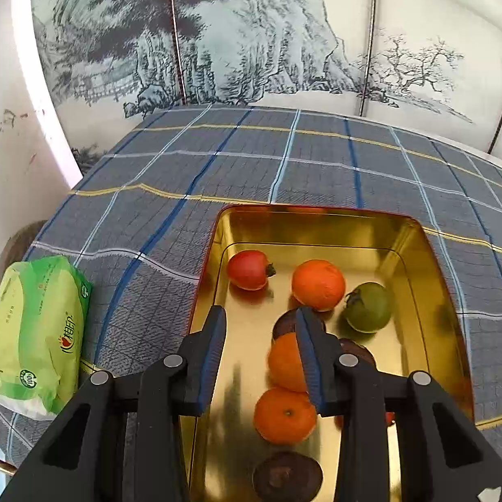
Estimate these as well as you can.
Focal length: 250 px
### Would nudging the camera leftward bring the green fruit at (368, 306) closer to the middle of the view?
no

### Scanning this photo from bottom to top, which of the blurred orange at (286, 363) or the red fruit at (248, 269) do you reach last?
the red fruit

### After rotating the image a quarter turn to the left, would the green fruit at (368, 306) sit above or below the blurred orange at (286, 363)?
above

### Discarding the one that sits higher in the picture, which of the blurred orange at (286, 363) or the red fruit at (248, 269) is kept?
the blurred orange

